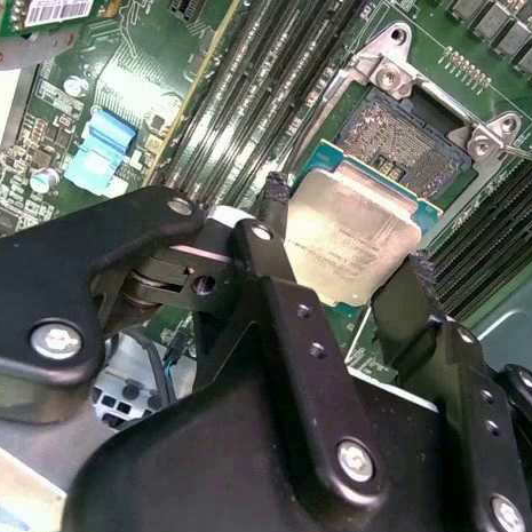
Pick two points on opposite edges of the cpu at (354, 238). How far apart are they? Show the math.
True size ≈ 4.2 cm
Edges: (290, 200), (398, 265)
Size in pixels = sqrt((398 - 290)^2 + (265 - 200)^2) = 126 px
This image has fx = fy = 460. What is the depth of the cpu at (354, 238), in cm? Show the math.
Depth = focal length * true size / size in pixels = 460 * 4.2 / 126 = 15.3 cm
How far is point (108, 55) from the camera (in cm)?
16.9
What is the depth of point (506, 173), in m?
0.188
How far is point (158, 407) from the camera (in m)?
0.292
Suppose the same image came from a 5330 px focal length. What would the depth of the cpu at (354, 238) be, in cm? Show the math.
Depth = focal length * true size / size in pixels = 5330 * 4.2 / 126 = 177.7 cm
